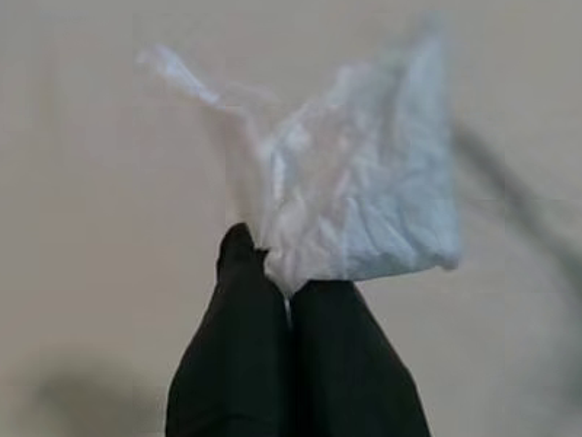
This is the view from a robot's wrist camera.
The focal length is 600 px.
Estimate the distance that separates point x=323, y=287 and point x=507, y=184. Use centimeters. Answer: approx 33.0 cm
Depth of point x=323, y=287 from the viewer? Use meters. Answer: Its depth is about 0.079 m.
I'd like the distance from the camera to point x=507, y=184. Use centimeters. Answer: Close to 38.1 cm.
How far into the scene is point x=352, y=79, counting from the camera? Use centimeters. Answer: Estimated at 9.0 cm.
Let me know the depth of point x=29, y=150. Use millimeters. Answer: Somewhere near 342 mm.
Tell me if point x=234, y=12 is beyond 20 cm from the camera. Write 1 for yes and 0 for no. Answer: 1
